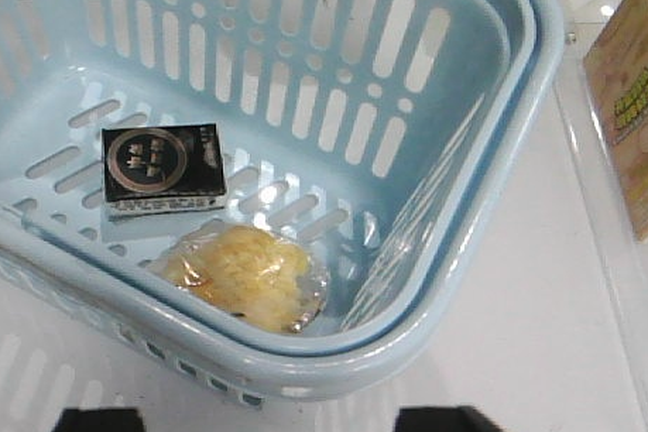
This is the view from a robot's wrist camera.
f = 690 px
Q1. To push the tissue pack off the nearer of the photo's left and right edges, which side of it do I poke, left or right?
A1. right

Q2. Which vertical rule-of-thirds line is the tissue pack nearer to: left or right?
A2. left

